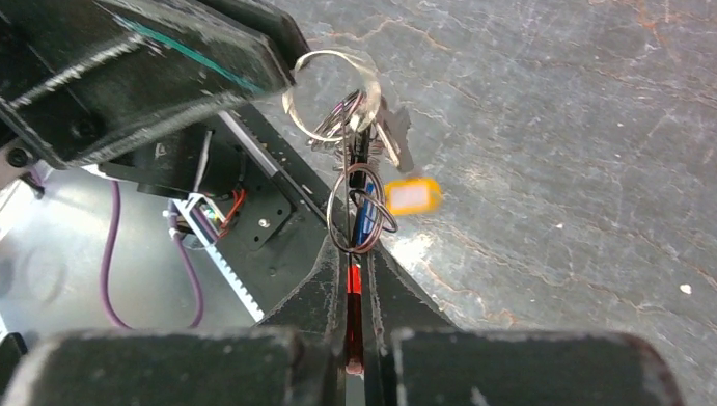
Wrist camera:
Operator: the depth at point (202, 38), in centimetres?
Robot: approx. 10.0 cm
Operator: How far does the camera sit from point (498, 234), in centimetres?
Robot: approx. 39.3 cm
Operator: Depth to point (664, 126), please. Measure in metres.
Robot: approx. 0.352 m
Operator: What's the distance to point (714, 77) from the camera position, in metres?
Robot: approx. 0.342 m
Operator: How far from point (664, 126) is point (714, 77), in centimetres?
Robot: approx. 5.1 cm
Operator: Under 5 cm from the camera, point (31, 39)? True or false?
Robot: false
